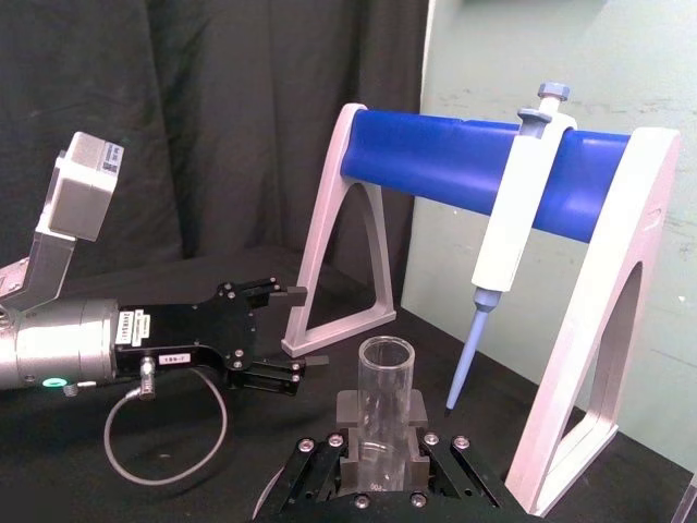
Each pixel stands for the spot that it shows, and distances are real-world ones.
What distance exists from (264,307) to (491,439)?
1.132 ft

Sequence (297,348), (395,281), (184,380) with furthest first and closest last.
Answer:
(395,281) > (297,348) > (184,380)

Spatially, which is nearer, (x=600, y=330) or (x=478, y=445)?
(x=600, y=330)

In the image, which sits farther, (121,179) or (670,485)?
(121,179)

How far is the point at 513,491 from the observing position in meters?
0.302

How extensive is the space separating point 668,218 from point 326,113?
575mm

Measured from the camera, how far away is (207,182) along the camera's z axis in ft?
2.451

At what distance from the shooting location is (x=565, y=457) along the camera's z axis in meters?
0.367

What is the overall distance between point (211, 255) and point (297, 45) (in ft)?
1.309

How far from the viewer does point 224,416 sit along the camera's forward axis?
0.342 meters

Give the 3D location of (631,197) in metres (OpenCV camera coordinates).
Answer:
(0.166, -0.038, 0.249)

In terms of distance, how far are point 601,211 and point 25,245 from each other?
71.4cm

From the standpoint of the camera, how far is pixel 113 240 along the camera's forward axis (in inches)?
26.95

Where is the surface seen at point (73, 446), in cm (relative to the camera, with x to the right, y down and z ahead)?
(-23.4, 15.8, 36.3)

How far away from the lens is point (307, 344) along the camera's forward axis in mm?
509

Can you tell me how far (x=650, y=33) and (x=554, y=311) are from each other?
43.9cm

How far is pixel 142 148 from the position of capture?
2.140 ft

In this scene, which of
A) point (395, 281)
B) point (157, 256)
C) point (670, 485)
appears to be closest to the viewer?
point (670, 485)

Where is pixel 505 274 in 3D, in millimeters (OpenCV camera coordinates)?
(107, 8, 289)

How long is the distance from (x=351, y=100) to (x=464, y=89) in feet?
0.703

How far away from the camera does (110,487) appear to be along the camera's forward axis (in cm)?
32.9

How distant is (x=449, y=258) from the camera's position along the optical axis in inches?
36.76
